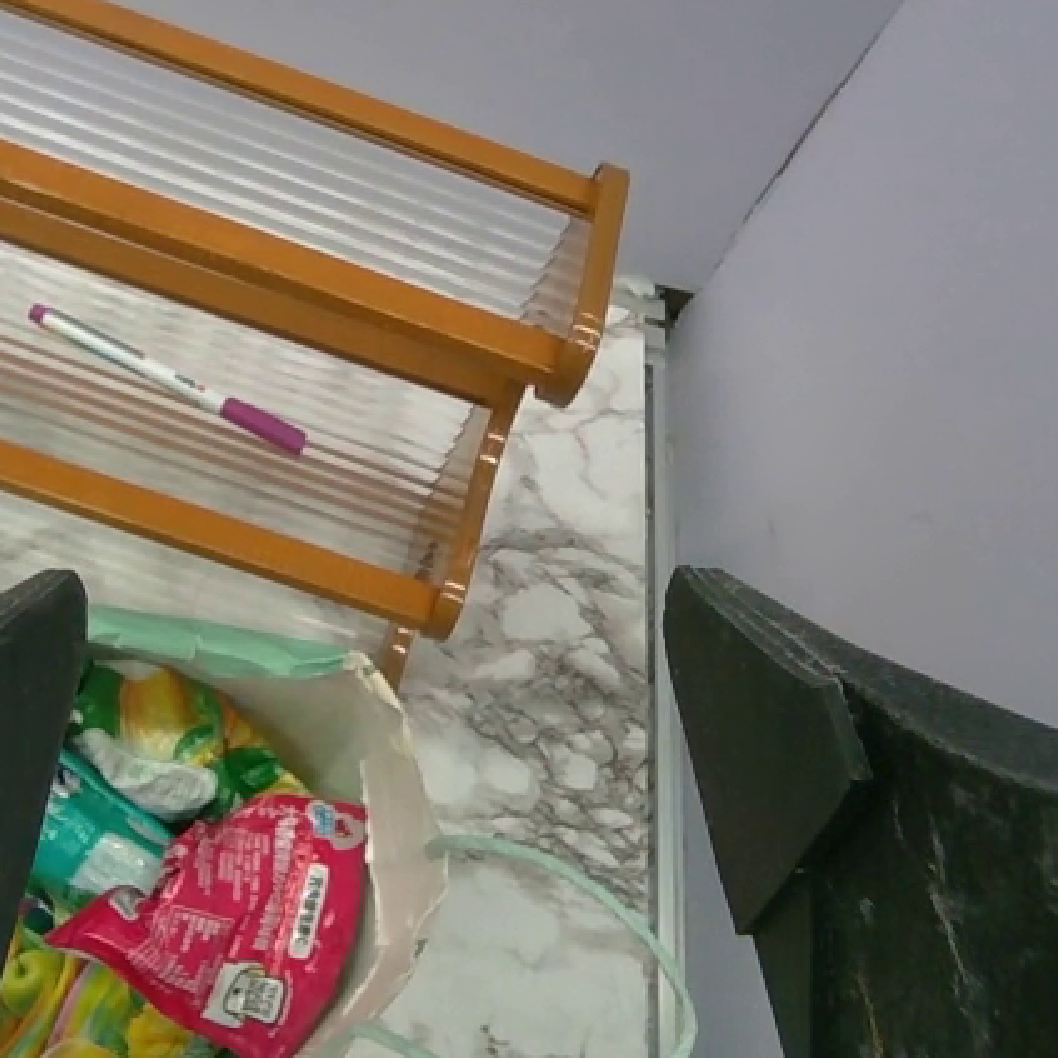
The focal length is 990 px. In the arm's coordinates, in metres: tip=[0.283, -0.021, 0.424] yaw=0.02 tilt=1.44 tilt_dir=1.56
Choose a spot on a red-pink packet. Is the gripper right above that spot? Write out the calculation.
Red-pink packet: pixel (233, 946)
Where the gripper would land: (241, 863)
Offset right in the image ≈ -0.001 m
Offset up in the image ≈ -0.026 m
Image right, in the arm's axes = (cos(yaw), sin(yaw)) = (cos(0.02), sin(0.02)) = (1.000, 0.020)
Image up, in the arm's axes = (-sin(yaw), cos(yaw)) = (-0.020, 1.000)
Move = offset right * image right + offset up * image up = -0.001 * (1.000, 0.020) + (-0.026) * (-0.020, 1.000) = (0.000, -0.026) m
Target = tip + move = (0.283, -0.021) + (0.000, -0.026) = (0.283, -0.047) m
Distance to move = sqrt(0.000^2 + (-0.026)^2) = 0.026 m
Lined up (within 0.02 m)? 0.026 >= 0.02, so no
